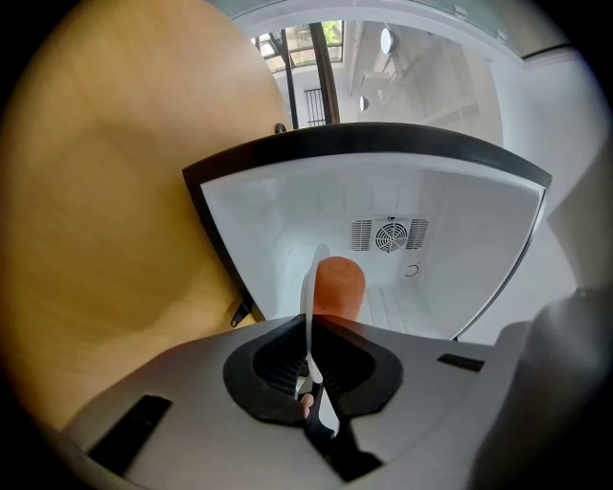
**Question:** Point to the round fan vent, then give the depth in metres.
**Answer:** (385, 235), 0.341 metres

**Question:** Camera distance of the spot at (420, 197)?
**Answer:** about 0.276 metres

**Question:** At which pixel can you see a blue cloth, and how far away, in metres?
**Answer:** not in frame

